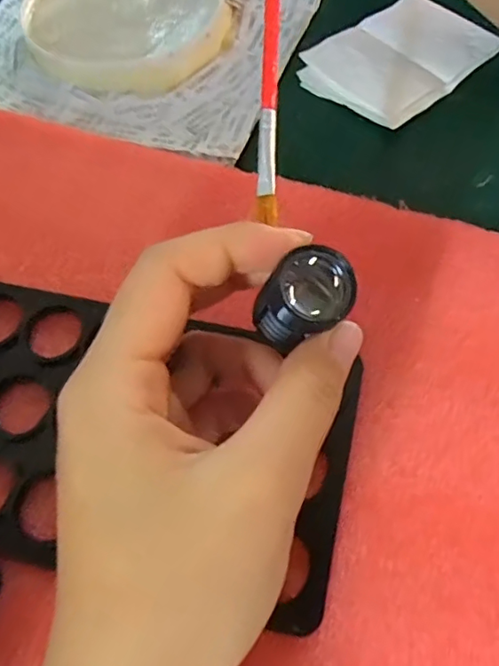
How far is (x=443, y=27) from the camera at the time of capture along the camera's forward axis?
310 millimetres

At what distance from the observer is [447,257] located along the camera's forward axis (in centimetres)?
23.2

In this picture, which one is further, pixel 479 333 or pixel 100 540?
pixel 479 333

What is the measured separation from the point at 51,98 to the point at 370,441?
10.12 inches

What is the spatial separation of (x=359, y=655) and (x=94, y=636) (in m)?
0.089

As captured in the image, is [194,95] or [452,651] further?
[194,95]

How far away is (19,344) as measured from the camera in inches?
8.80

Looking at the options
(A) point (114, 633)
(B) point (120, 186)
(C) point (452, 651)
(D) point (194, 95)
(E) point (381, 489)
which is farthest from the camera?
(D) point (194, 95)

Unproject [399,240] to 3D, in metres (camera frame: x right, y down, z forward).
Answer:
(0.068, -0.042, 0.239)

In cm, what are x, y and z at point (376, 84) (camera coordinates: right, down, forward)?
(7.0, -13.6, 28.8)

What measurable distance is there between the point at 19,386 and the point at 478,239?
0.203 meters

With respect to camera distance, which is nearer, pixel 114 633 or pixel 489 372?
pixel 114 633

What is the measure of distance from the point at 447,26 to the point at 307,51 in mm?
86

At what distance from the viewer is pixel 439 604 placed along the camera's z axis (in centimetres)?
17.2

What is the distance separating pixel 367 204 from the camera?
0.810 feet

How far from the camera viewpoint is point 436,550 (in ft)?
0.589

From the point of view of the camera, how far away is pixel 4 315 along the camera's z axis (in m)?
0.230

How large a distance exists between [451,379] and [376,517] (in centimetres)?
6.2

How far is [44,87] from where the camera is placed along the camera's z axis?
307 millimetres

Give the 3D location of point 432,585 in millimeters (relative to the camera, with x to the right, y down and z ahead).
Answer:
(60, 83, 175)

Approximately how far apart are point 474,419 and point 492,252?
76 mm

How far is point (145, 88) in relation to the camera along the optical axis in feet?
0.978

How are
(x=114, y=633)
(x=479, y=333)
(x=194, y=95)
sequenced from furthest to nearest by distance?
(x=194, y=95) > (x=479, y=333) > (x=114, y=633)
